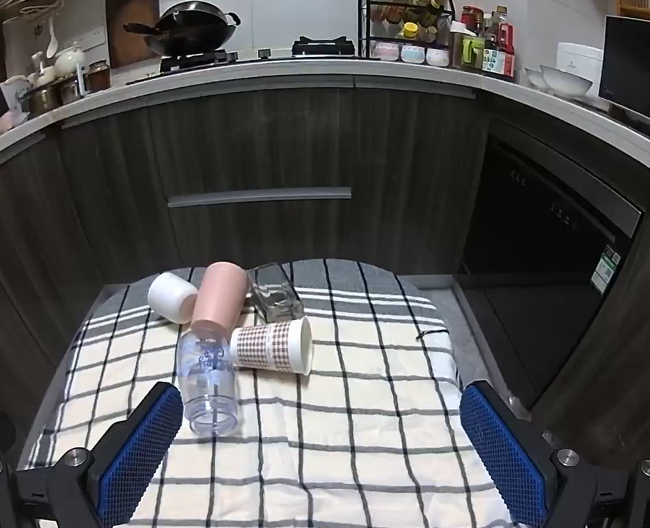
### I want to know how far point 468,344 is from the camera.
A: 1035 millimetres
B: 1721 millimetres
A

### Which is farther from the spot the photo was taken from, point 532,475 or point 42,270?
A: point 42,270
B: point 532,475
A

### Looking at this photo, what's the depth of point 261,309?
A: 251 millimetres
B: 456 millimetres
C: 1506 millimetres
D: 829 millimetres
B

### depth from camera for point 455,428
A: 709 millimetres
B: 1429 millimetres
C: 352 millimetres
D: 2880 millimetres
C

